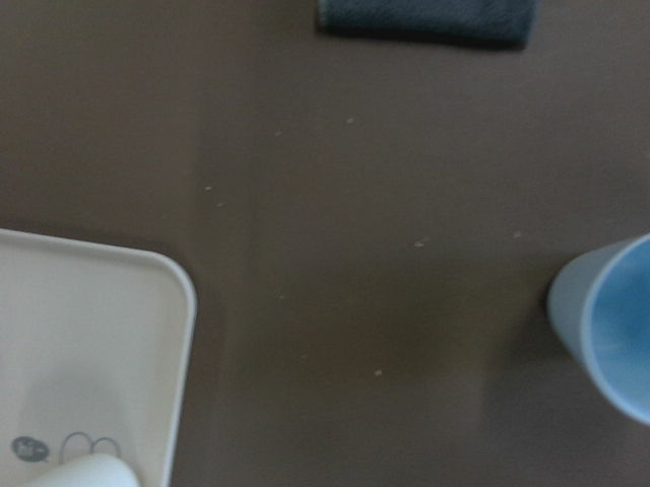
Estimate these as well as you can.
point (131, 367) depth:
29.7 centimeters
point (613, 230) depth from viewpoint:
25.5 centimeters
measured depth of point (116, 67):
30.5 centimeters
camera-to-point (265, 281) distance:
28.6 centimeters
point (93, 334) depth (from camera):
30.2 centimeters
